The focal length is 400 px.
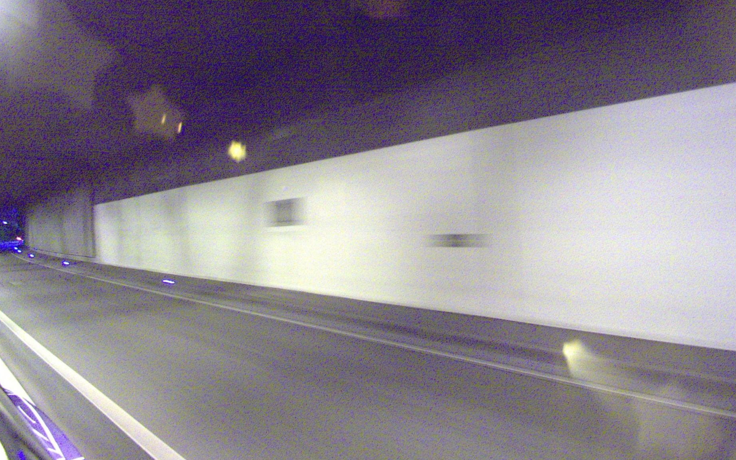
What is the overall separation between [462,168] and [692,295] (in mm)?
3103

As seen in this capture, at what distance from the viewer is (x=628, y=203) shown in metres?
4.75

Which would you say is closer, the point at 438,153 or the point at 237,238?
the point at 438,153

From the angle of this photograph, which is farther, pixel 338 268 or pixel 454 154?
pixel 338 268

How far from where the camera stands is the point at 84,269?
646 inches

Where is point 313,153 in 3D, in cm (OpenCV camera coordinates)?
(-113, -155, 822)

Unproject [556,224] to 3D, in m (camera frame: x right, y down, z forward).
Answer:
(2.45, -0.07, 5.23)

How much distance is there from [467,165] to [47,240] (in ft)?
104

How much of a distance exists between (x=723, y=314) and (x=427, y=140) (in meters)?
4.19

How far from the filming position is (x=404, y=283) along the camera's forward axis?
6.81 meters

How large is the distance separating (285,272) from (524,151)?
5645 millimetres

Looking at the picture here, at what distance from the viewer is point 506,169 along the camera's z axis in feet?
18.4

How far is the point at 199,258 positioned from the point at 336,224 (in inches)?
226

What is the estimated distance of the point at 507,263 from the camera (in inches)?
221

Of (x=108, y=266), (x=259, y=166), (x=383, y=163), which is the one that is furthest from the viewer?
(x=108, y=266)

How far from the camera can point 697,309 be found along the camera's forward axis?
14.3 feet

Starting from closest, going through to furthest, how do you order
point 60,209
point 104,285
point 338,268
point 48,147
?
point 338,268
point 104,285
point 48,147
point 60,209

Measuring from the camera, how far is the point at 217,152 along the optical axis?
10707mm

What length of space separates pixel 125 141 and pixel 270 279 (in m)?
9.42

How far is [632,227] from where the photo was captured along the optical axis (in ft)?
15.5

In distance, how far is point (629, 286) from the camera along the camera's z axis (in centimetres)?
474

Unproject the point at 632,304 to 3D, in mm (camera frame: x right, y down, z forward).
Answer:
(3091, 843, 4718)

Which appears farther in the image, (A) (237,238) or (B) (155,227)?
(B) (155,227)
